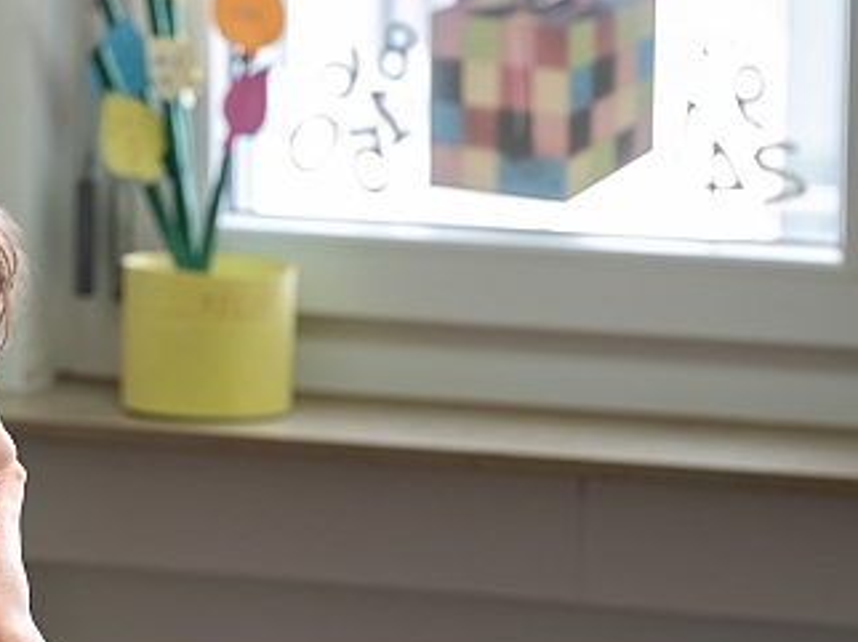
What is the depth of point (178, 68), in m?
3.174
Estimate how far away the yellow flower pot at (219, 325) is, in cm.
315.9
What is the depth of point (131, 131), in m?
3.178
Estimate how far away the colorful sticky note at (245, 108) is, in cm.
316.6
